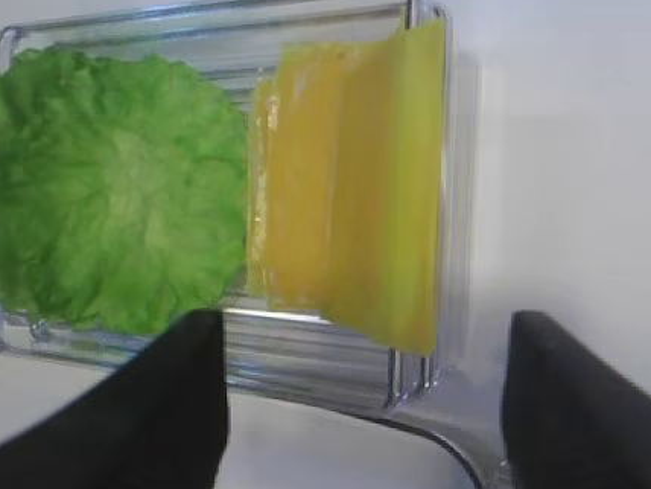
How much distance lies between the cheese at [347, 204] and the lettuce at [90, 198], point to point? Just about 13.2 centimeters.
How far is the cheese at [347, 204] from me, looking through this camera? Around 25.9 centimeters.
distance camera the lettuce at [90, 198] Roughly 33.2 centimeters.
depth of the surface at [572, 409] 8.7 centimeters or so.
So how far away from us is the surface at [137, 153] in this picture? Roughly 32.8 centimeters.
i need the depth for the surface at [247, 11] I'd estimate 32.8 centimeters.
What's the camera's distance to the surface at [508, 434]? It's roughly 11.7 centimeters from the lens.
